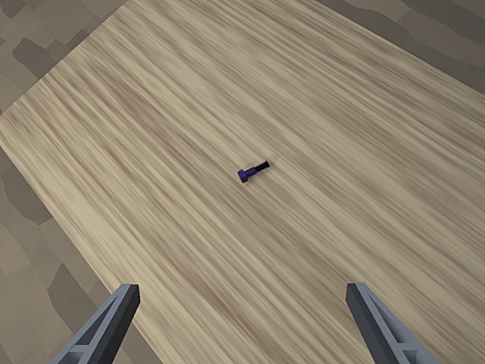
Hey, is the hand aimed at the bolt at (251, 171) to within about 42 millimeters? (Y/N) Y
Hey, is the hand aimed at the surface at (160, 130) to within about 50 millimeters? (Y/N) N
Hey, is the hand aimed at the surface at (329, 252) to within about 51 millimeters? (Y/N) N
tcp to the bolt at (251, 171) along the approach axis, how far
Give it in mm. ~217 millimeters
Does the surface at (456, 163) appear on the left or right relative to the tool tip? right
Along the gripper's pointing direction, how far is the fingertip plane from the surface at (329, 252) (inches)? ~6.6 inches
